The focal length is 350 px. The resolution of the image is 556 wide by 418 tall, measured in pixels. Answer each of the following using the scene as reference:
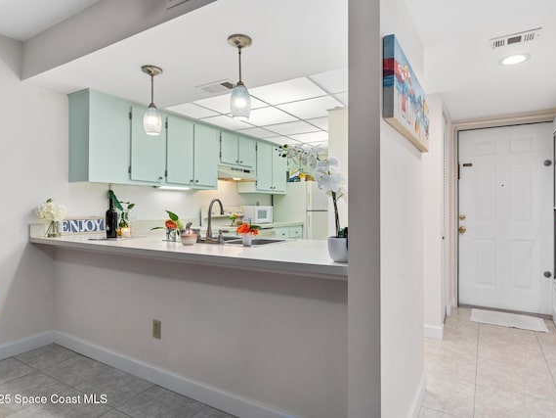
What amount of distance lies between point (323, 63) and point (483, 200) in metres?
2.81

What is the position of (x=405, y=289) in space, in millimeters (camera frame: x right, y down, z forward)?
(665, 419, 1796)

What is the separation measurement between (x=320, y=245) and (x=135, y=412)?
149cm

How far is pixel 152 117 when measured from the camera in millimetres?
2531

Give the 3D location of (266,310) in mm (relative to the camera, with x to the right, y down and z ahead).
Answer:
(-63, 552, 1886)

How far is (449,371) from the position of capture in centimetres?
250

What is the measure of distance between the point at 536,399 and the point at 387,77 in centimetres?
220

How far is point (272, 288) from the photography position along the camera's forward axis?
1866mm

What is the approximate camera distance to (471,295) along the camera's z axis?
4133 millimetres

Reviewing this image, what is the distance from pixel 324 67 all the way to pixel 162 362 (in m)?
2.36

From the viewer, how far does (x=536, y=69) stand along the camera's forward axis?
2592 mm

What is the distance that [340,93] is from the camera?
3.27 metres

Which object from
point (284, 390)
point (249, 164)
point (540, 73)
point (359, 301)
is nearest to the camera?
point (359, 301)

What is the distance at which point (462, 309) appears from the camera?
13.2ft

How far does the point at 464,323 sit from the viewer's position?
11.6 ft

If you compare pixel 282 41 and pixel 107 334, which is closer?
pixel 282 41

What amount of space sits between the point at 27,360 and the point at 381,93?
10.4ft

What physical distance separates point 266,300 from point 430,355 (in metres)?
1.71

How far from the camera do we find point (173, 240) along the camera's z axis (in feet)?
8.79

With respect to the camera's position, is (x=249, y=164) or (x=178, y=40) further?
(x=249, y=164)

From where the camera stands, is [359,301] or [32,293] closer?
[359,301]

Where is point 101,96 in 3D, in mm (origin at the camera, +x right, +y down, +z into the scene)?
(-1550, -986, 3086)

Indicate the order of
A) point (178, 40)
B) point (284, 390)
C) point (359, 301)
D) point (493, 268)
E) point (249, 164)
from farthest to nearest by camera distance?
point (249, 164) > point (493, 268) > point (178, 40) > point (284, 390) > point (359, 301)
